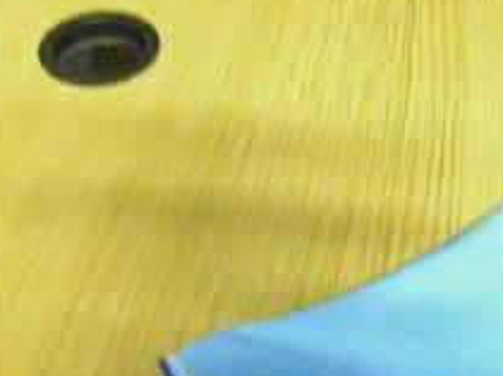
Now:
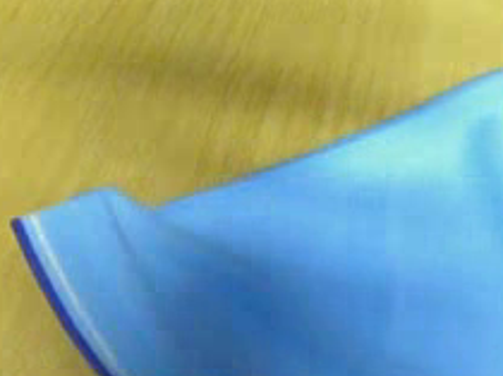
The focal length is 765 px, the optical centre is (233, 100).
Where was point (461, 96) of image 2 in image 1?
[499, 217]
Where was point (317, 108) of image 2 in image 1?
[386, 236]
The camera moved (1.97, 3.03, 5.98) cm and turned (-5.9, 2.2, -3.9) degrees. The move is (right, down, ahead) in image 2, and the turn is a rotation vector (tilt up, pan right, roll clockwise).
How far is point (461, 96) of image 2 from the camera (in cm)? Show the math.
Match in image 1: (499, 217)
Lens distortion: too large to triangulate
Depth ~ 21.4 cm
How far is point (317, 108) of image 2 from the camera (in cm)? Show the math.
Match in image 1: (386, 236)
Lens distortion: too large to triangulate
Depth ~ 21.9 cm
